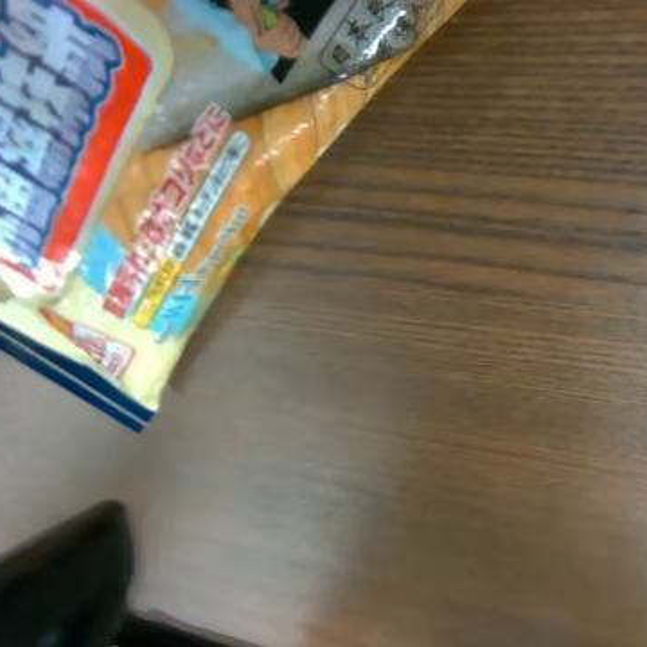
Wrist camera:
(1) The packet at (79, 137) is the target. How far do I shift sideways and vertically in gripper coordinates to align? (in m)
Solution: Left by 0.080 m, up by 0.053 m.
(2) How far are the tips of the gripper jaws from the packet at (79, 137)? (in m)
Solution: Approx. 0.123 m.
